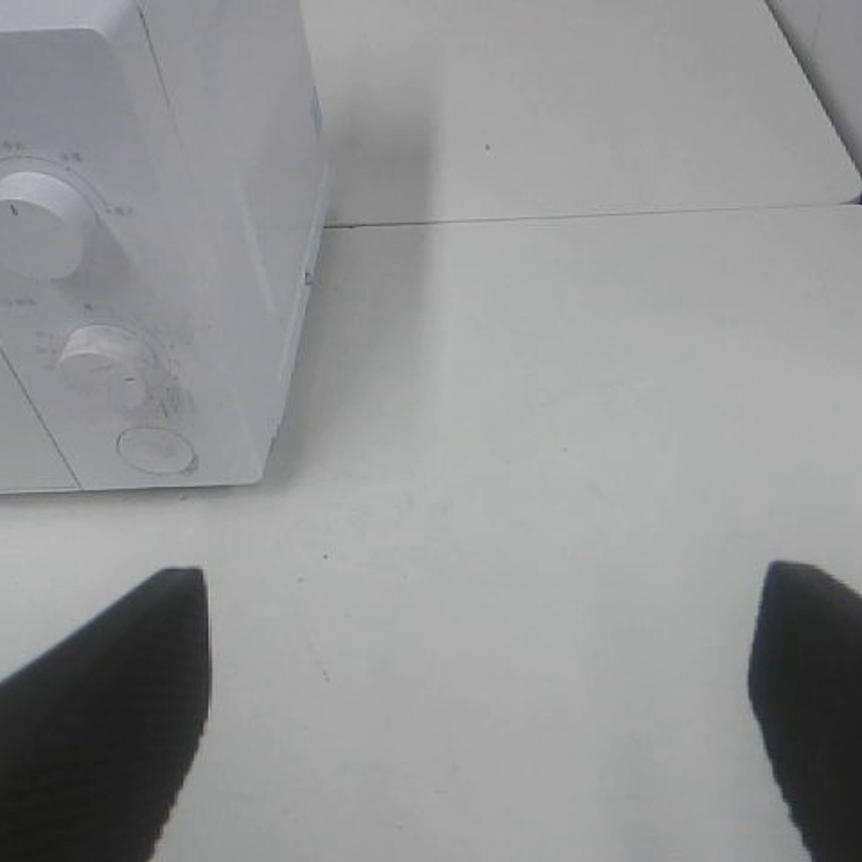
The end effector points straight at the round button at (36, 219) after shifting 15.2 cm to the left and 1.7 cm up.
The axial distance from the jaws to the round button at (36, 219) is 22.3 cm.
